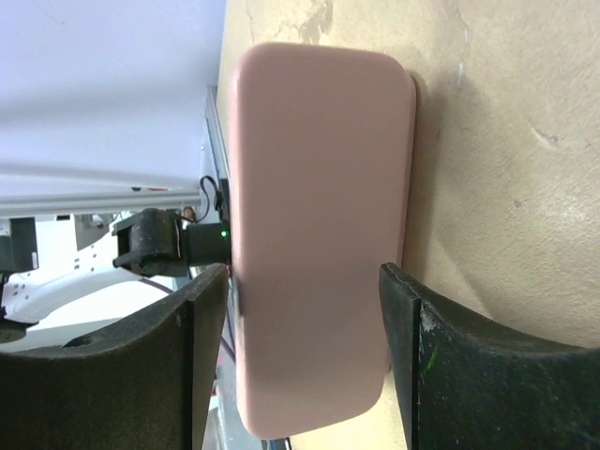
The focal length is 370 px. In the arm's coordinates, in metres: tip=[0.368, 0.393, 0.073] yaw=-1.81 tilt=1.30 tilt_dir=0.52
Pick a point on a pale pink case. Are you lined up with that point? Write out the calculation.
Pale pink case: pixel (322, 116)
Spot straight below the gripper: (303, 268)
Error right in the image ~ 0.010 m
Error up in the image ~ 0.058 m
Image right, in the arm's axes = (cos(yaw), sin(yaw)) = (cos(-1.81), sin(-1.81)) = (-0.237, -0.972)
Image up, in the arm's axes = (-sin(yaw), cos(yaw)) = (0.972, -0.237)
Move = error right * image right + error up * image up = 0.010 * (-0.237, -0.972) + 0.058 * (0.972, -0.237) = (0.054, -0.023) m
New position = tip + move = (0.368, 0.393) + (0.054, -0.023) = (0.422, 0.370) m
Length of the move = sqrt(0.054**2 + (-0.023)**2) = 0.059 m
Lined up (within 0.02 m)? 0.059 >= 0.02, so no
